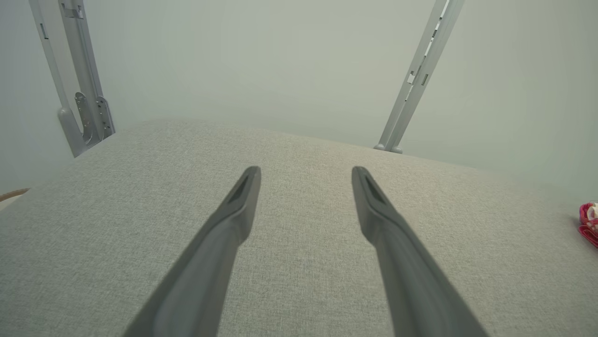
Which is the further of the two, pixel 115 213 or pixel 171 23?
pixel 171 23

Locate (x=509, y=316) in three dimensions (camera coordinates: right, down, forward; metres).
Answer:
(0.217, 0.159, 0.219)

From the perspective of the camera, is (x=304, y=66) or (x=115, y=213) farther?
(x=304, y=66)

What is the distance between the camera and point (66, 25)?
62.0cm

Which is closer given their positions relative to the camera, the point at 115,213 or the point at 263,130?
the point at 115,213

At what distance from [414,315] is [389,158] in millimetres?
441

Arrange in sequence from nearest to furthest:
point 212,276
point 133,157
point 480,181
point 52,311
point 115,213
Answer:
point 212,276 < point 52,311 < point 115,213 < point 133,157 < point 480,181

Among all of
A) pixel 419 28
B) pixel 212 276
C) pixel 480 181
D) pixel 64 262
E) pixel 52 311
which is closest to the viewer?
pixel 212 276

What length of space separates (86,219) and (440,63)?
0.88 meters

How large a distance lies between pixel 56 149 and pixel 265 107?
634mm

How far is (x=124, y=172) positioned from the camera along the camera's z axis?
30.1 cm

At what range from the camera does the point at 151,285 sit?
19.3 cm

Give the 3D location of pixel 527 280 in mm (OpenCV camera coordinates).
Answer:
(275, 143, 257)

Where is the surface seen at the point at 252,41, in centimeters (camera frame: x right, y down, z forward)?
(-13.3, -34.9, 66.1)

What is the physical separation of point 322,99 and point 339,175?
0.44 meters

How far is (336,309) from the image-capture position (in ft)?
0.66

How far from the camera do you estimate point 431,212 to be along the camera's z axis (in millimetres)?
327

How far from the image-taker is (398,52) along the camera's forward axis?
0.67 metres

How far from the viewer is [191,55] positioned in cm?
68.5

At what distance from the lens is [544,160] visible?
83.1 cm

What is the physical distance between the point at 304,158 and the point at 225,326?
265mm

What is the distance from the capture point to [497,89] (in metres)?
0.71

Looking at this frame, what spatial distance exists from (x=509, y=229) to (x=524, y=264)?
0.07m
